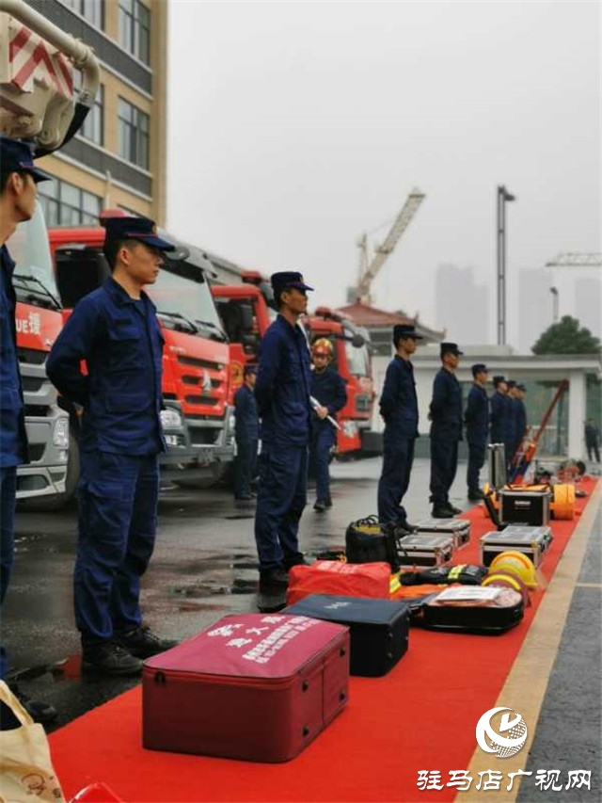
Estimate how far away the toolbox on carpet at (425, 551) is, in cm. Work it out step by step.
Opposite edges: (397, 547), (454, 549)
Real size ≈ 40.5 cm
Size in the image = √((454 - 397)² + (549 - 547)²) = 57 px
Focal length ≈ 1020 px
Distance = focal length · real size / size in the image = 1020 · 40.5 / 57 = 724.7 cm
